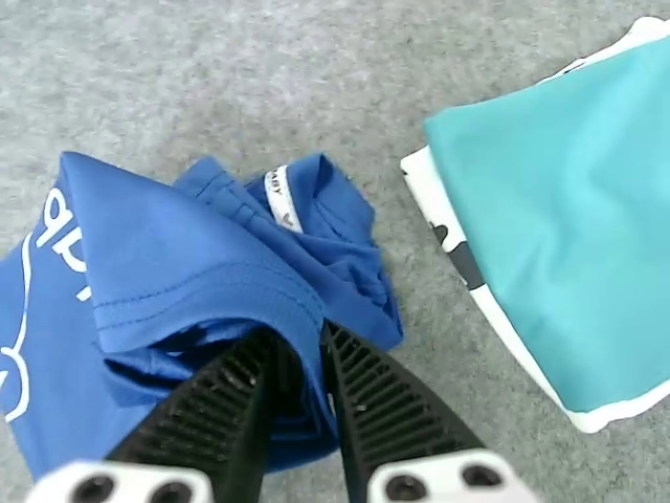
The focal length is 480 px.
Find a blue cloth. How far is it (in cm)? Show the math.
Pixel: (555, 172)
Edge pixels: (546, 82), (650, 406)
Span in pixels = √((650 − 546)² + (406 − 82)²) = 340 px
Actual span ≈ 14.4 cm
Depth = focal length × actual span ÷ span in pixels = 480 × 14.4 ÷ 340 = 20.3 cm
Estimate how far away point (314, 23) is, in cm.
23.9
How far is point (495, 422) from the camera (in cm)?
22.4
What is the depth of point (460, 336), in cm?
22.7
